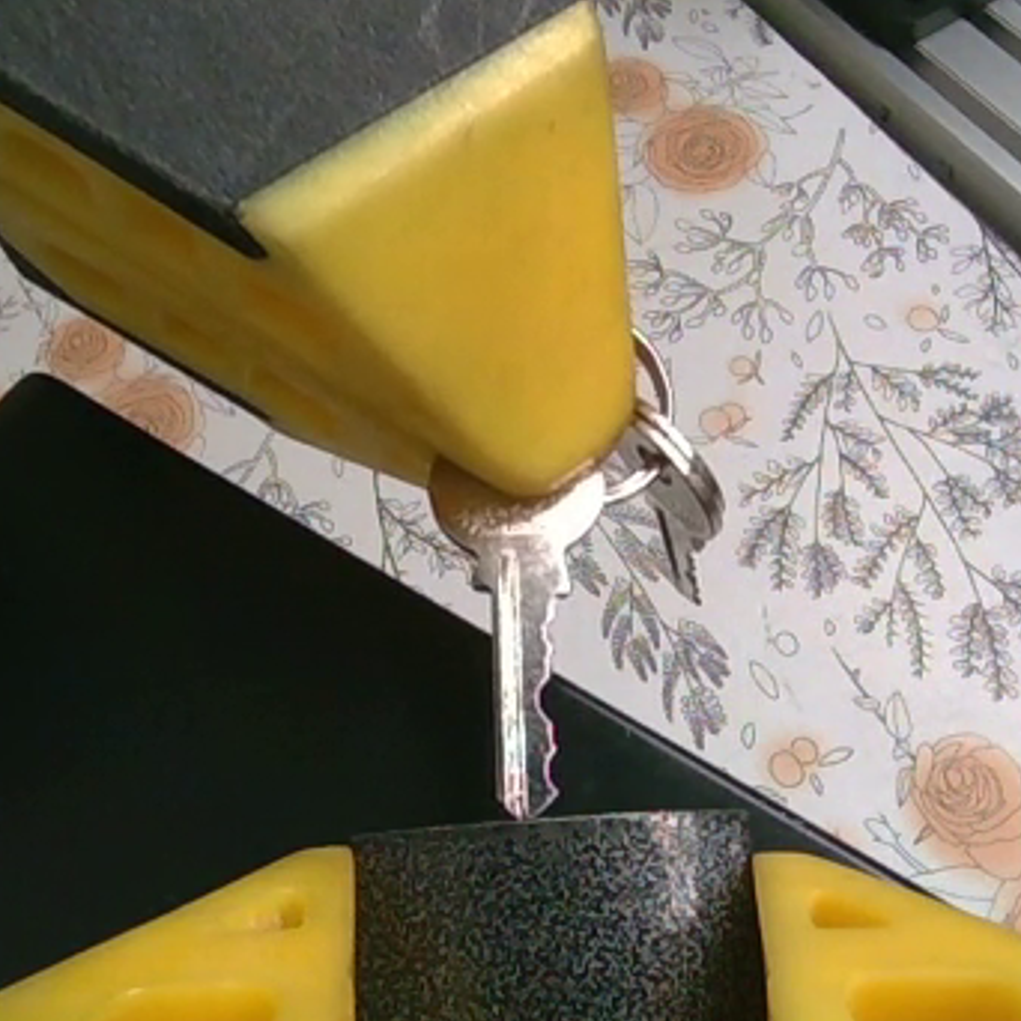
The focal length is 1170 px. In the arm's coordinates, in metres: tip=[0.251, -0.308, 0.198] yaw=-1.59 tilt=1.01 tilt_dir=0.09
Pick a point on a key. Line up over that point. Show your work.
Key: at (517, 538)
Spot straight below the gripper: (560, 914)
Offset right in the image ≈ -0.003 m
Offset up in the image ≈ 0.032 m
Image right, in the arm's axes = (cos(yaw), sin(yaw)) = (cos(-1.59), sin(-1.59)) = (-0.019, -1.000)
Image up, in the arm's axes = (-sin(yaw), cos(yaw)) = (1.000, -0.019)
Move = offset right * image right + offset up * image up = -0.003 * (-0.019, -1.000) + 0.032 * (1.000, -0.019) = (0.032, 0.002) m
Target = tip + move = (0.251, -0.308) + (0.032, 0.002) = (0.283, -0.306) m
Length of the move = sqrt(0.032^2 + 0.002^2) = 0.032 m
Already lined up (within 0.02 m)? 0.032 >= 0.02, so no
